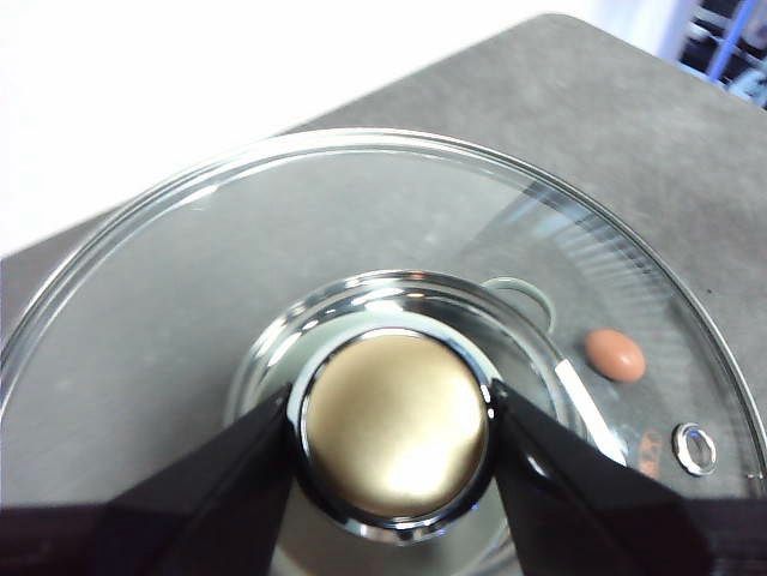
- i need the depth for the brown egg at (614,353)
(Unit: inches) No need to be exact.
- Approximately 20 inches.
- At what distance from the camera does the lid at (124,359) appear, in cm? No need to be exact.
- Roughly 50 centimeters from the viewpoint.
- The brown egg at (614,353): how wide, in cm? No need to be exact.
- Approximately 4 centimeters.
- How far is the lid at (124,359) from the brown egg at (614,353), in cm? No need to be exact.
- Estimated: 45 centimeters.
